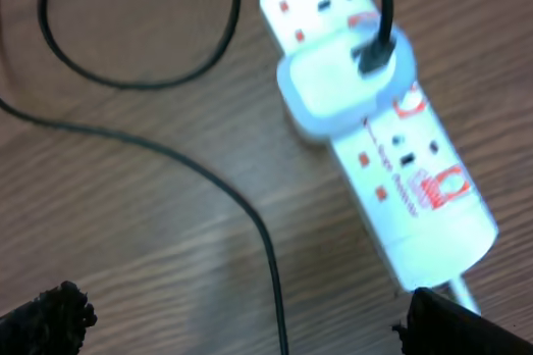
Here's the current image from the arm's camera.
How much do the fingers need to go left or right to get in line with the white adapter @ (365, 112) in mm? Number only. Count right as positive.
59

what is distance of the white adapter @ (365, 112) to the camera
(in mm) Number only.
170

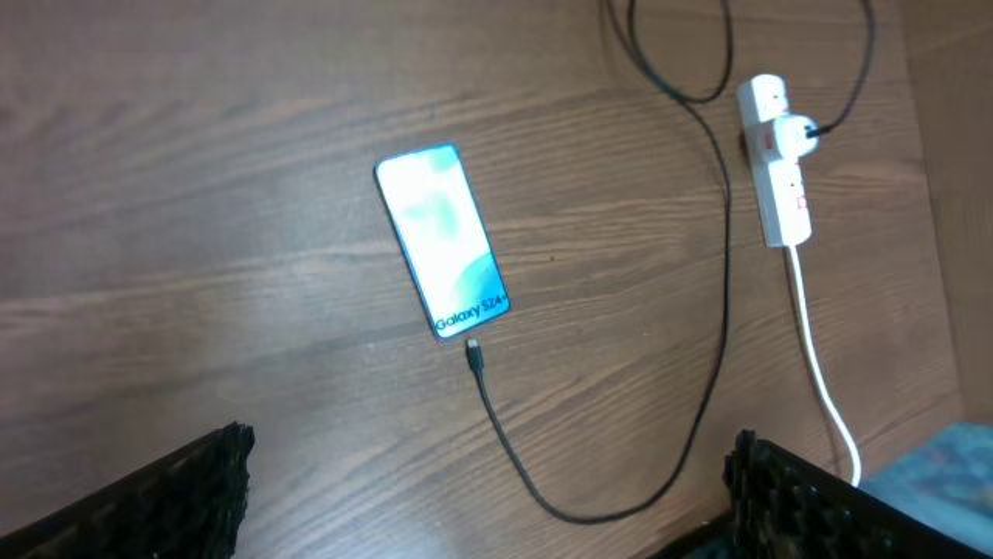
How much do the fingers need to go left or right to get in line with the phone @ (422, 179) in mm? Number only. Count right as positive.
-64

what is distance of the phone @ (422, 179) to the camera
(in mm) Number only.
430

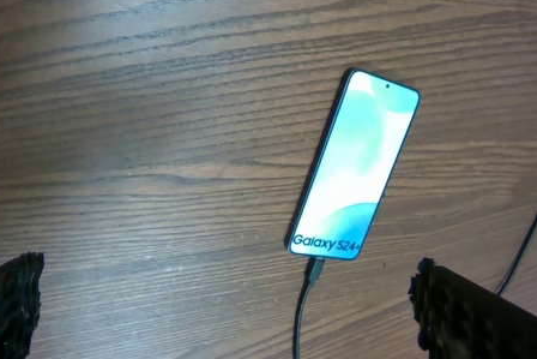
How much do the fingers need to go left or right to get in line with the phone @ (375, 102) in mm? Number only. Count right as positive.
112

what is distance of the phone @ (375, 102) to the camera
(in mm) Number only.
308

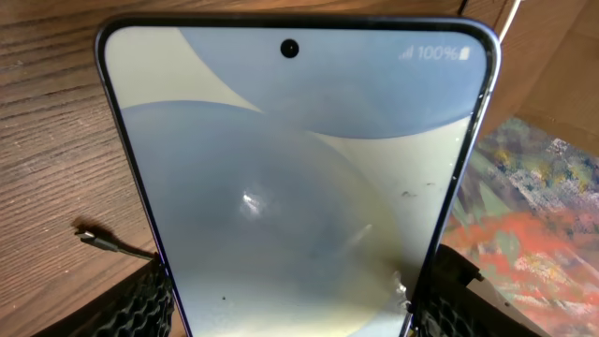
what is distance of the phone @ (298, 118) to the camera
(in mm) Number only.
68

